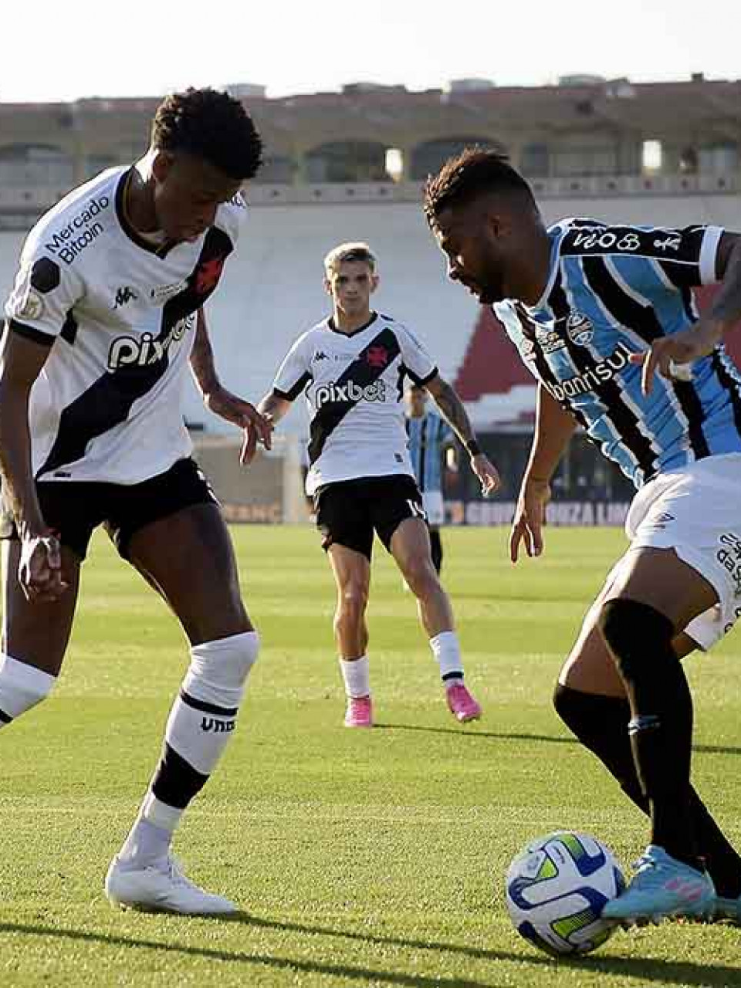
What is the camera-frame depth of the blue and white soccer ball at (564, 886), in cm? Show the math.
Edges: (567, 830), (567, 957)
Real size parallel to the image plane ≈ 31.7 cm
Size in the image = 957 - 830 = 127 px
Focal length ≈ 1950 px
Depth = focal length * real size / size in the image = 1950 * 31.7 / 127 = 486.7 cm
